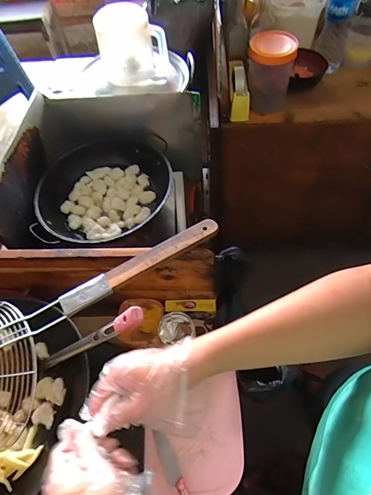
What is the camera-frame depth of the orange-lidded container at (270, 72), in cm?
96.0
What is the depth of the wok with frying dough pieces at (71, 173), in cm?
81.8
